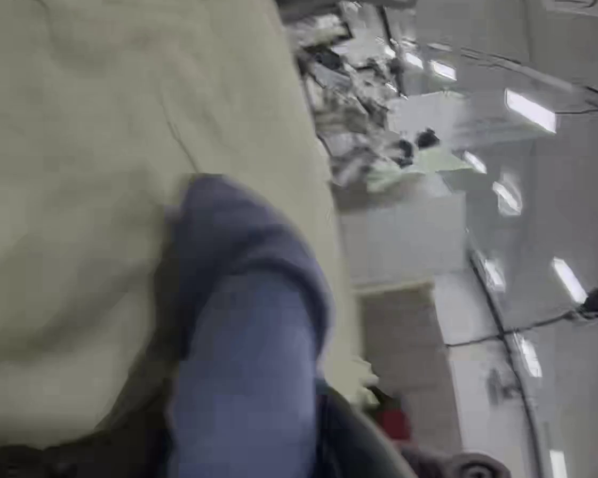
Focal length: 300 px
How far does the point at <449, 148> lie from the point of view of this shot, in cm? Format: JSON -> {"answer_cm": 563.0}
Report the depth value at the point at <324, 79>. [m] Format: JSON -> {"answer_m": 3.428}
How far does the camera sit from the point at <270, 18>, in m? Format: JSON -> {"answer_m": 0.552}
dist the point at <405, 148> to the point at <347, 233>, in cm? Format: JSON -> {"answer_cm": 115.4}
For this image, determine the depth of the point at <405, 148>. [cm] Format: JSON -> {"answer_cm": 288.1}
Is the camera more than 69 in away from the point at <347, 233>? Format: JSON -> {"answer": true}
